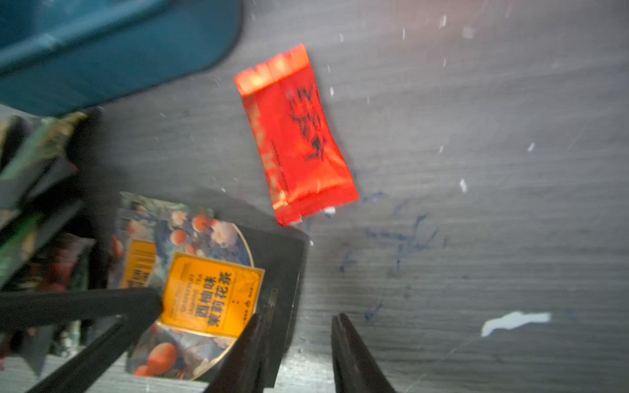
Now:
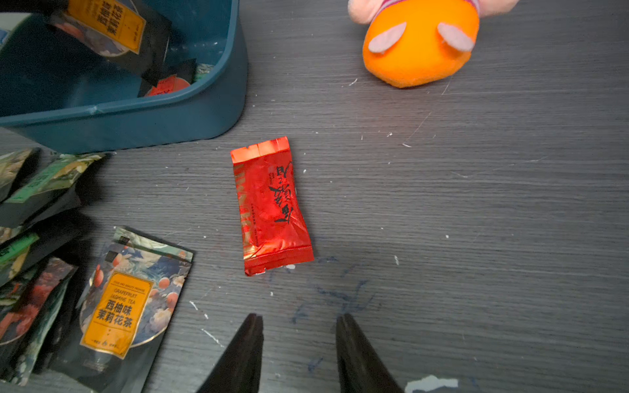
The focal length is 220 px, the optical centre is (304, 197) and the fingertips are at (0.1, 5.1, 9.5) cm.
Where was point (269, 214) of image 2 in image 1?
[297, 151]
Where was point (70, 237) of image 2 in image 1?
[75, 209]
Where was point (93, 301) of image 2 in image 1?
[117, 272]
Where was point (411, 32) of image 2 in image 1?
out of view
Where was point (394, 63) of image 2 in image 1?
out of view
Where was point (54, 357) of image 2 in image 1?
[94, 329]
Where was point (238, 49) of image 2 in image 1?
out of view
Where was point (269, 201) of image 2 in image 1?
[293, 135]
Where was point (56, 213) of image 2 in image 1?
[52, 184]
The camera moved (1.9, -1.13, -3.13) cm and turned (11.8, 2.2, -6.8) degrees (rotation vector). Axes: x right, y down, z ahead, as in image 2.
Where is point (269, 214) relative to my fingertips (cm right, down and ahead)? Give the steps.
In image 1: (297, 151)
Lens distortion: small
Corrected for the turn = (297, 151) rotated by (-11.8, -2.2, 6.8) degrees = (291, 196)
Shift in x = 291 - 269 = 22 px
Pixels from centre = 291 - 304 = -13 px
Depth = (focal length * move right - pixels from centre * move ahead) / shift = (220 * 1.9 - (-13) * (-3.13)) / 22 = (418 - 40.69) / 22 = 377.31 / 22 = 17.2 cm
Right of the camera = (x - centre x) * depth / focal length = (269 - 304) * 17.2 / 220 = -2.7 cm
Down from the camera = (y - centre y) * depth / focal length = (214 - 197) * 17.2 / 220 = 1.3 cm
Offset = (right, down, depth) - fingertips = (-2.7, 1.3, 17.2) - (0.1, 5.1, 9.5) = (-2.8, -3.8, 7.7) cm
If I closed now, would that point be between the fingertips? no
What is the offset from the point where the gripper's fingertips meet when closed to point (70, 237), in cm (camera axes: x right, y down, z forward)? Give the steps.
In image 1: (75, 209)
Lens distortion: small
Corrected for the turn = (75, 209) rotated by (-11.8, -2.2, 6.8) degrees = (49, 227)
Shift in x = 49 - 70 = -21 px
Pixels from centre = 49 - 304 = -255 px
Depth = (focal length * move right - pixels from centre * move ahead) / shift = (220 * 1.9 - (-255) * (-3.13)) / (-21) = (418 - 798.15) / (-21) = -380.15 / (-21) = 18.1 cm
Right of the camera ~ -19.3 cm
Down from the camera ~ 3.0 cm
Offset = (right, down, depth) - fingertips = (-19.3, 3.0, 18.1) - (0.1, 5.1, 9.5) = (-19.4, -2.1, 8.6) cm
If I closed now, would that point be between the fingertips? no
